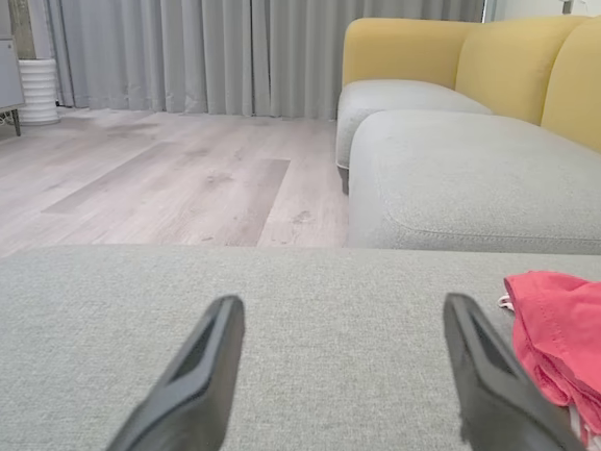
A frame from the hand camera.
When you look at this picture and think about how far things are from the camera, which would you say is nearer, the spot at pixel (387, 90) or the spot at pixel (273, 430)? The spot at pixel (273, 430)
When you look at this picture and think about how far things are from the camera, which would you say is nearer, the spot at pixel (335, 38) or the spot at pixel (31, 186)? The spot at pixel (31, 186)
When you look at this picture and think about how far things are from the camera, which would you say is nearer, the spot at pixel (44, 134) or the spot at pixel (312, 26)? The spot at pixel (44, 134)
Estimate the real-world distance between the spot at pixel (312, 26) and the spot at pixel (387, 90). 1.52 meters
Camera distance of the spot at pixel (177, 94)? 3.75 meters
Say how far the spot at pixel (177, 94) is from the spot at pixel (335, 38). 1.18 meters
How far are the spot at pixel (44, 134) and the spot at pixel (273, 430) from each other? 3.05 meters
